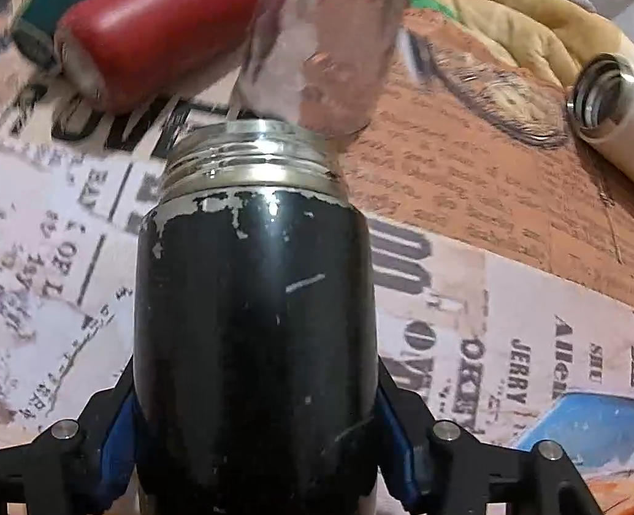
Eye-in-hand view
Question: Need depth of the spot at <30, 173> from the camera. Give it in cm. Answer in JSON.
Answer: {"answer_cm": 13.9}

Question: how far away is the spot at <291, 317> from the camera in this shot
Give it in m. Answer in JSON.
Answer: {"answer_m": 0.075}

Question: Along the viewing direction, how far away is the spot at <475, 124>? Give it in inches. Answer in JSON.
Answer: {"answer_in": 8.4}

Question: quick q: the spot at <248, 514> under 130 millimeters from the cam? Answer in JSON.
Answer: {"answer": true}

